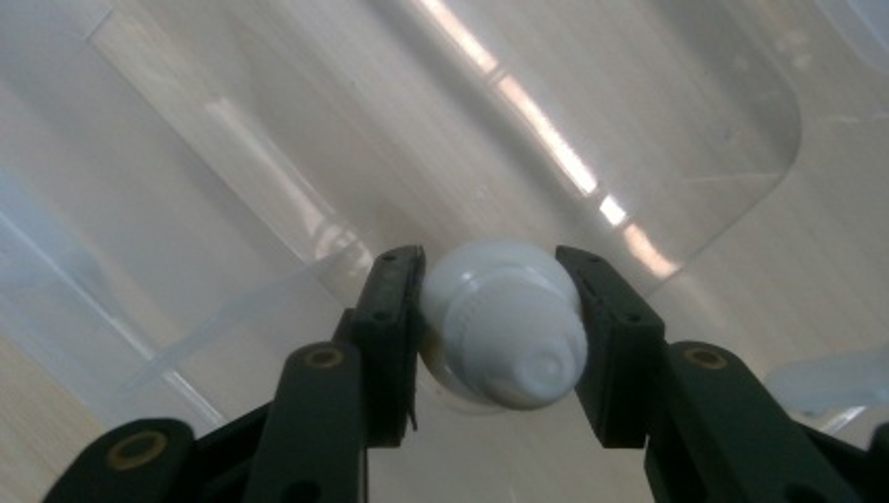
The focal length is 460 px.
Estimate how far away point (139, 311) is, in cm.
18.2
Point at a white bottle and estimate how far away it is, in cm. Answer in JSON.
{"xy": [504, 346], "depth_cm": 7.0}
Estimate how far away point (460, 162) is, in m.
0.170
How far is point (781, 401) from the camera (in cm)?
18.3
